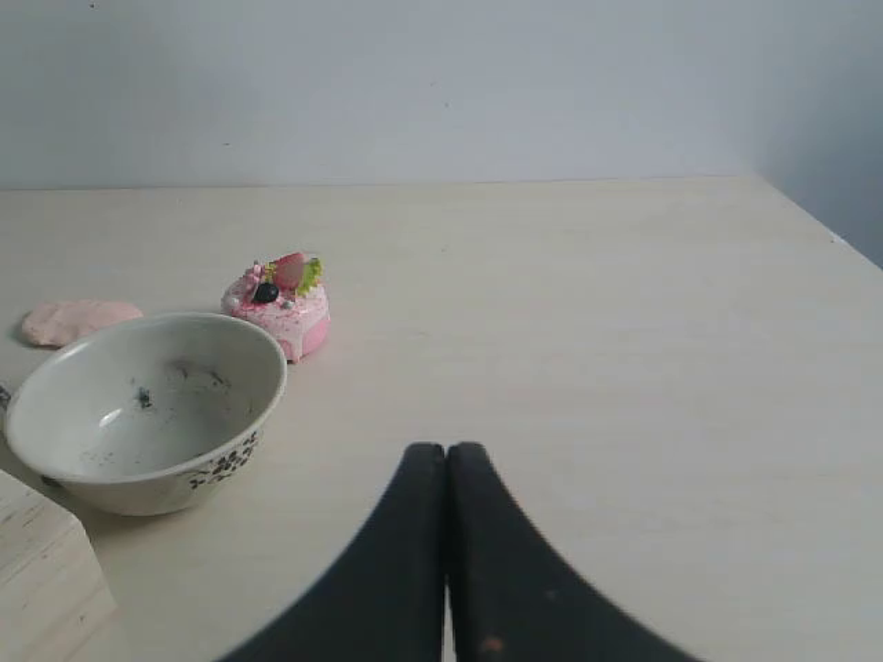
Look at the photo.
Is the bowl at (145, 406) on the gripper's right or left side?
left
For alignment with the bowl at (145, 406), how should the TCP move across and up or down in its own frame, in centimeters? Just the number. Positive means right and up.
(-15.9, -10.9)
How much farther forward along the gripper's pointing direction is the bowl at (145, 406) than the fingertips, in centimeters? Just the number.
23.2
